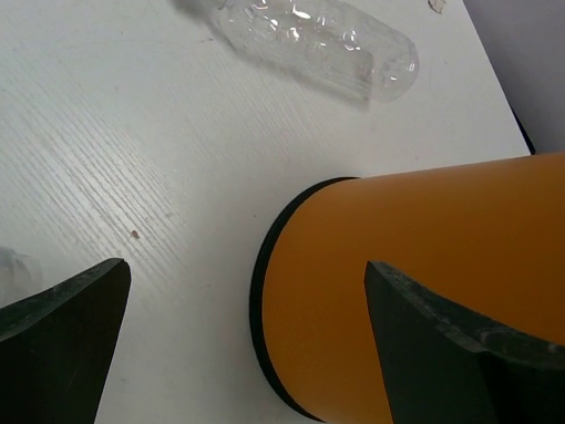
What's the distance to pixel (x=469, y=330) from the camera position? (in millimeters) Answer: Approximately 87 millimeters.
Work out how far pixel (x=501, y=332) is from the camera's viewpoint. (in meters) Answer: Approximately 0.088 meters.
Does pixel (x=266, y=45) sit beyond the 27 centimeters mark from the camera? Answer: Yep.
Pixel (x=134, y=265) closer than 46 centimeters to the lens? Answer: Yep.
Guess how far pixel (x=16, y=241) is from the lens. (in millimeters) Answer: Approximately 266 millimeters.
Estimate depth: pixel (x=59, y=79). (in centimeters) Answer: Approximately 28.6 centimeters.
